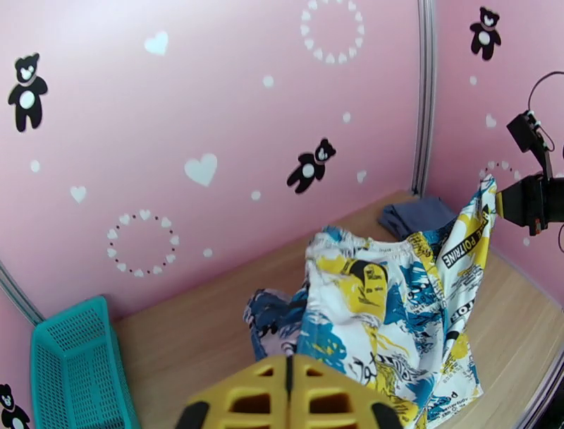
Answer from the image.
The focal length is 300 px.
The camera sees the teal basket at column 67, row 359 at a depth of 0.506 metres.
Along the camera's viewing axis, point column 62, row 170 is 0.419 metres out.
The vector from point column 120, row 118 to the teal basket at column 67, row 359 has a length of 0.586 metres.
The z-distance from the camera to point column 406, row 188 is 0.919 metres.
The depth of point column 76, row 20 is 0.296 metres.
